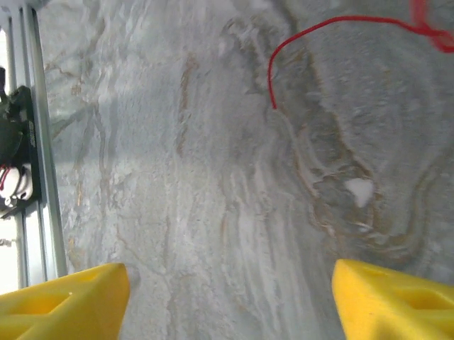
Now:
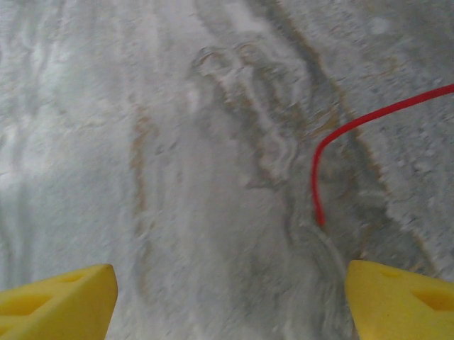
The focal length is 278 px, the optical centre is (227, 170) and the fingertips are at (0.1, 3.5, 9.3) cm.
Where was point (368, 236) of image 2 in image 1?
[308, 115]
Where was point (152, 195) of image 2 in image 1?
[191, 101]
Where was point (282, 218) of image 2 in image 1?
[263, 108]
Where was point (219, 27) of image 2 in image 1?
[242, 6]
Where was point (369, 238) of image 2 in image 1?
[308, 116]
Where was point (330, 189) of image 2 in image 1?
[292, 92]
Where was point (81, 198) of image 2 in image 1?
[149, 105]
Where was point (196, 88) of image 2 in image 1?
[224, 41]
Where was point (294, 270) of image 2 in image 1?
[265, 134]
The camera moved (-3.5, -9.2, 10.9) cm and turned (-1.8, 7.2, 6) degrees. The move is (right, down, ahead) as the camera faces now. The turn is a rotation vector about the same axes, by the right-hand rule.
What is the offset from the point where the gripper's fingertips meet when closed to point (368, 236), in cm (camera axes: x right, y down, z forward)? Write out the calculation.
Same point in image 1: (308, 115)
Lens distortion: small
Corrected for the turn = (308, 115) rotated by (1.8, -7.2, -6) degrees = (265, 101)
Parallax in y = 101 - 236 = -135 px
Pixels from centre = 101 - 170 = -69 px
Depth = (focal length × move down - pixels from centre × move ahead) / parallax = (278 × (-9.2) - (-69) × 10.9) / (-135) = (-2557.6 - (-752.1)) / (-135) = -1805.5 / (-135) = 13.4 cm
Right of the camera = (x - centre x) × depth / focal length = (368 - 227) × 13.4 / 278 = 6.8 cm
Down from the camera = (y - centre y) × depth / focal length = (236 - 170) × 13.4 / 278 = 3.2 cm
From the fingertips = (right, down, depth) - fingertips = (6.8, 3.2, 13.4) - (0.1, 3.5, 9.3) = (6.7, -0.3, 4.1) cm
Would closing now pinch that exact spot? no
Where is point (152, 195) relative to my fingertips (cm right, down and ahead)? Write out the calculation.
Same point in image 1: (191, 101)
Lens distortion: small
Corrected for the turn = (191, 101) rotated by (1.8, -7.2, -6) degrees = (146, 96)
Parallax in y = 96 - 195 = -99 px
Pixels from centre = 96 - 170 = -74 px
Depth = (focal length × move down - pixels from centre × move ahead) / parallax = (278 × (-9.2) - (-74) × 10.9) / (-99) = (-2557.6 - (-806.6)) / (-99) = -1751 / (-99) = 17.7 cm
Right of the camera = (x - centre x) × depth / focal length = (152 - 227) × 17.7 / 278 = -4.8 cm
Down from the camera = (y - centre y) × depth / focal length = (195 - 170) × 17.7 / 278 = 1.6 cm
From the fingertips = (right, down, depth) - fingertips = (-4.8, 1.6, 17.7) - (0.1, 3.5, 9.3) = (-4.9, -1.9, 8.4) cm
Would closing now pinch that exact spot? no
